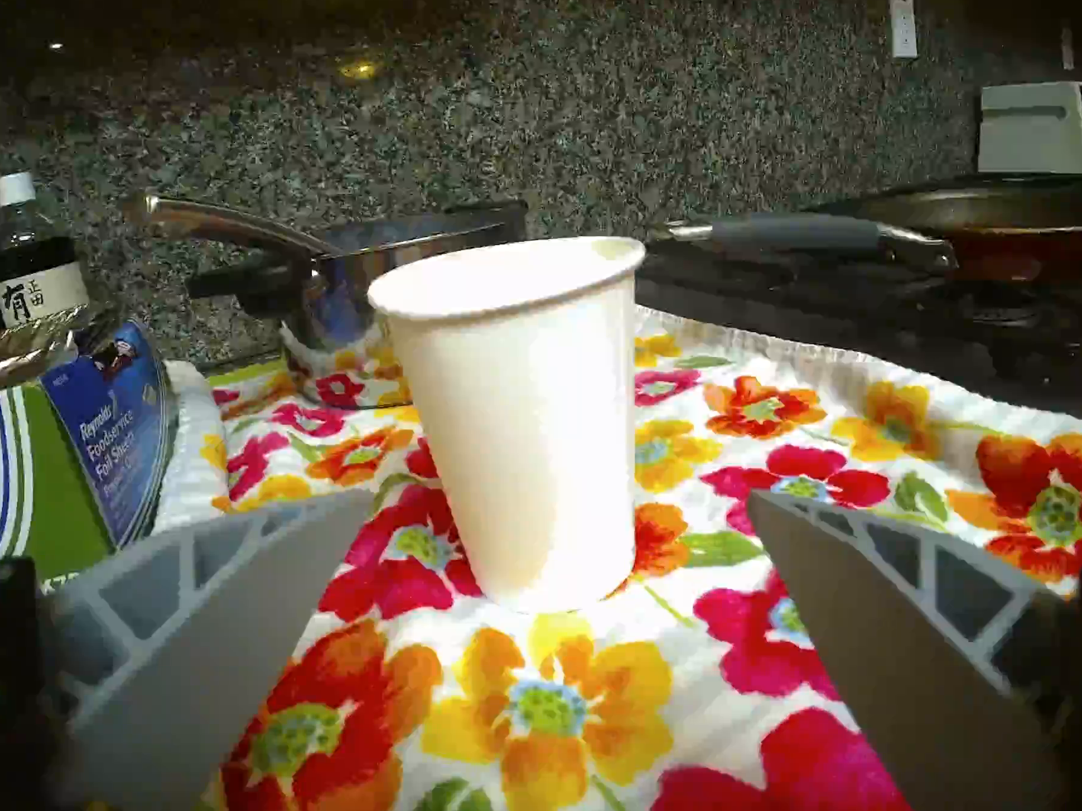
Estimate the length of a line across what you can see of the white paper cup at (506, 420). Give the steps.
Real span: about 12.2 cm
Opposite edges: (506, 244), (506, 605)
Span in pixels = 605 - 244 = 361 px
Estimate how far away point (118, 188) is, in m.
0.484
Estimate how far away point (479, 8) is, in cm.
60.2
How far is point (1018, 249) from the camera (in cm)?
32.3
